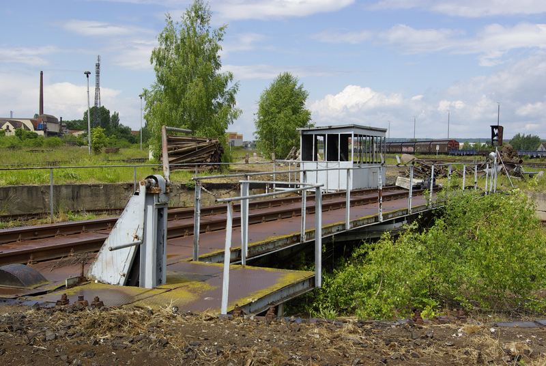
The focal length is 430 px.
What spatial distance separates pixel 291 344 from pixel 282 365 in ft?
1.44

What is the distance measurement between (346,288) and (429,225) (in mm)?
7850

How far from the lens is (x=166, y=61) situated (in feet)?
102

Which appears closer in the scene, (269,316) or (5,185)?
(269,316)

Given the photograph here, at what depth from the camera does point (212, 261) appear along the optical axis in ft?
22.7

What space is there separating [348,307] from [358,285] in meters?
0.63

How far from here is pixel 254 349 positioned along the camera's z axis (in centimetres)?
346

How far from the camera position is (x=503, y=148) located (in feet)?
88.1

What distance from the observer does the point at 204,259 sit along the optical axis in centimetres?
676

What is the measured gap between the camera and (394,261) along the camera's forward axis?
8172mm

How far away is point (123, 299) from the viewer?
4684mm

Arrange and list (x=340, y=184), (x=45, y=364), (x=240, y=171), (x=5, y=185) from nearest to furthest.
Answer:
(x=45, y=364) < (x=5, y=185) < (x=340, y=184) < (x=240, y=171)

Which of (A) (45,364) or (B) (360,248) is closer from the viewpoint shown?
(A) (45,364)

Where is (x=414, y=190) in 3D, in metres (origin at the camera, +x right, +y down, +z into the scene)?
(5.87, 0.33, 17.83)

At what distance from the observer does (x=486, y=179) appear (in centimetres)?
1658

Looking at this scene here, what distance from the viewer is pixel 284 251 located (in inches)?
337

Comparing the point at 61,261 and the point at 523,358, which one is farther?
the point at 61,261

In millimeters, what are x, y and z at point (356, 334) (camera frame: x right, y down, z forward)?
(780, 1417, 4012)

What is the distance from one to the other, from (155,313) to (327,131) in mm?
15296

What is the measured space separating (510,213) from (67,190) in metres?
13.6

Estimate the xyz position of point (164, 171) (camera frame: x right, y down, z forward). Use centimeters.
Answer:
(-128, -14, 507)

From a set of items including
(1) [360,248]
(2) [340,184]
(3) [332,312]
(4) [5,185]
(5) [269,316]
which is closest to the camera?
(5) [269,316]

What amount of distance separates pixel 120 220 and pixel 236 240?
2.88m
